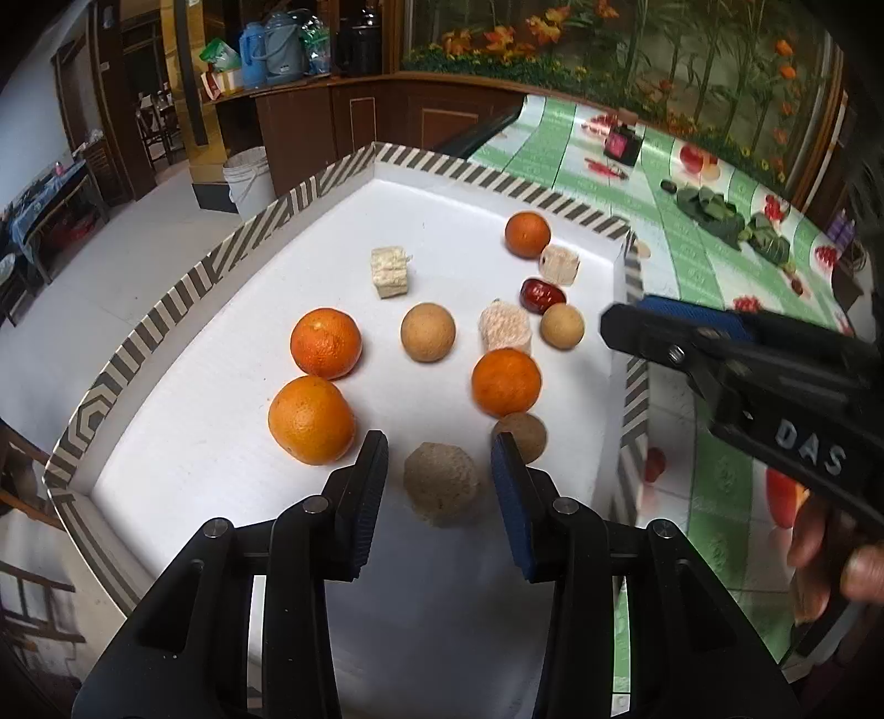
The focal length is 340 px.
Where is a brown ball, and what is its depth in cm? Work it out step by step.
Pixel: (428, 331)
Edges: (428, 302), (428, 361)
Span in pixels = 361 − 302 = 59 px
True span ≈ 2.7 cm
Distance = focal length × true span ÷ span in pixels = 340 × 2.7 ÷ 59 = 15.6 cm
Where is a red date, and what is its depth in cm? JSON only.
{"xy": [538, 295], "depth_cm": 18.2}
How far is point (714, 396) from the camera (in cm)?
6.2
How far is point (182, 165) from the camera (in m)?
2.345
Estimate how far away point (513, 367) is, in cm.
14.0
